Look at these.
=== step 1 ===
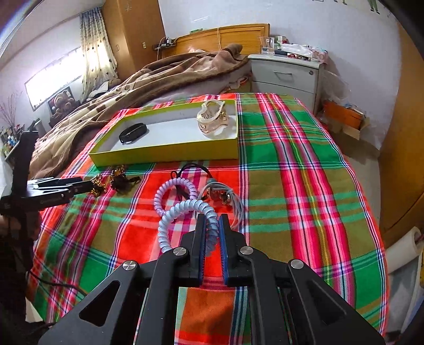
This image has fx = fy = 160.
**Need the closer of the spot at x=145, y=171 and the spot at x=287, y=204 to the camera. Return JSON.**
{"estimate": "spot at x=287, y=204"}

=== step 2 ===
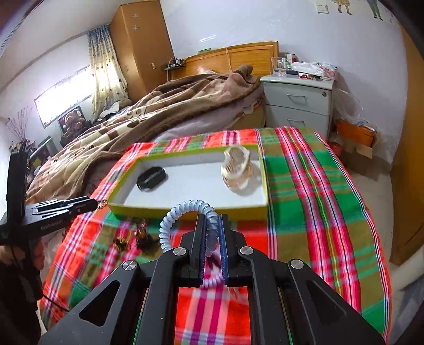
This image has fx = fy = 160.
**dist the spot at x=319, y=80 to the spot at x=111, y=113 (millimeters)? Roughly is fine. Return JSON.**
{"estimate_mm": 2435}

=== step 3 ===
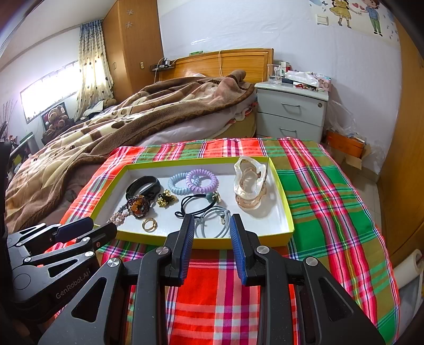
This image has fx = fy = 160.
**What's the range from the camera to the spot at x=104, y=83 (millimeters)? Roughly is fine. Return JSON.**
{"estimate_mm": 1746}

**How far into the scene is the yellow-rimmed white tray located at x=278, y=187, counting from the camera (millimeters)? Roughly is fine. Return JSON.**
{"estimate_mm": 213}

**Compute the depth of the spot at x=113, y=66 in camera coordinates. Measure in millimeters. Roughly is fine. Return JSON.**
{"estimate_mm": 1556}

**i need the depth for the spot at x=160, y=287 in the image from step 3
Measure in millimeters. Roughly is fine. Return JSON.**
{"estimate_mm": 54}

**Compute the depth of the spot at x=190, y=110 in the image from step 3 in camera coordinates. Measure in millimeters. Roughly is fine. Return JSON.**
{"estimate_mm": 631}

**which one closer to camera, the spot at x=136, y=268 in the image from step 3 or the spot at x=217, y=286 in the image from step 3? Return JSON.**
{"estimate": "spot at x=136, y=268 in the image from step 3"}

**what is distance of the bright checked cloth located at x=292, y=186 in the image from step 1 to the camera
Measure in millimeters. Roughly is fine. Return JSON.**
{"estimate_mm": 177}

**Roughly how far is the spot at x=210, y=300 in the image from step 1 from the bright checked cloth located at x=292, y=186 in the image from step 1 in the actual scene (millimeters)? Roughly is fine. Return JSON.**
{"estimate_mm": 150}

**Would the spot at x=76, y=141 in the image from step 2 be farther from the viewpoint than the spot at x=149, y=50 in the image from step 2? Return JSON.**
{"estimate": false}

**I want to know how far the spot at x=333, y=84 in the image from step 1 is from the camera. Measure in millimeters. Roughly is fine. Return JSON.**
{"estimate_mm": 676}

